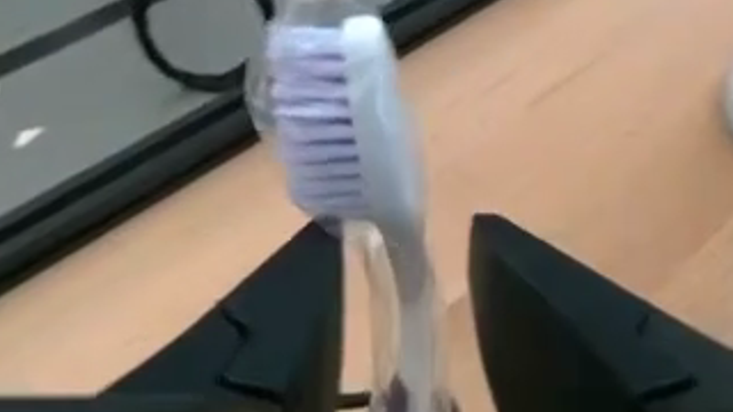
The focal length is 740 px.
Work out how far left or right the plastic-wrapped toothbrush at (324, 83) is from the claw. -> It's 1.1cm left.
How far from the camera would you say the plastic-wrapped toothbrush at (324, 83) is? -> Approximately 9.6cm.
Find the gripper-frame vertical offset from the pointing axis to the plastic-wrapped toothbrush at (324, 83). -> It's 2.6cm up.
